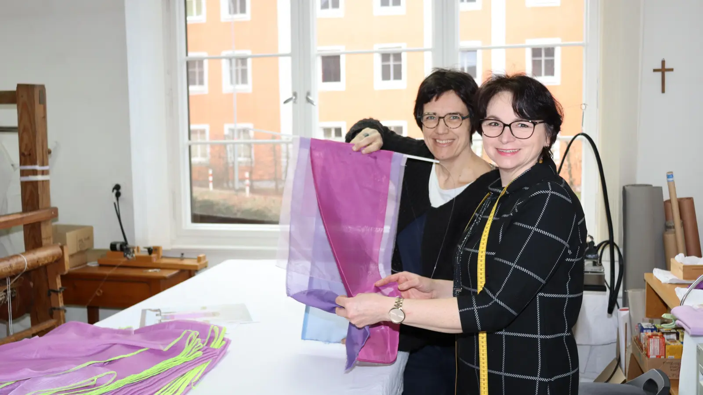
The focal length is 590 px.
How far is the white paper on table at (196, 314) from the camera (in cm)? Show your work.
Opposite edges: (140, 319), (249, 313)
Actual size: about 37.4 cm
Apparent size = sqrt((249 - 140)^2 + (319 - 313)^2) = 109 px
Depth = focal length * actual size / apparent size = 590 * 37.4 / 109 = 202.4 cm
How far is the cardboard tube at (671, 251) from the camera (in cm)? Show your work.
Opposite edges: (665, 230), (669, 269)
Actual size: about 17.0 cm
Apparent size = sqrt((669 - 665)^2 + (269 - 230)^2) = 39 px
Depth = focal length * actual size / apparent size = 590 * 17.0 / 39 = 257.2 cm
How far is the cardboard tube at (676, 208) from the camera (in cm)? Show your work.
Opposite edges: (670, 171), (681, 253)
Actual size: about 35.3 cm
Apparent size = sqrt((681 - 670)^2 + (253 - 171)^2) = 83 px
Depth = focal length * actual size / apparent size = 590 * 35.3 / 83 = 250.9 cm
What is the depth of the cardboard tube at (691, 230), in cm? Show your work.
Opposite edges: (685, 197), (694, 256)
Actual size: about 25.9 cm
Apparent size = sqrt((694 - 685)^2 + (256 - 197)^2) = 60 px
Depth = focal length * actual size / apparent size = 590 * 25.9 / 60 = 254.7 cm
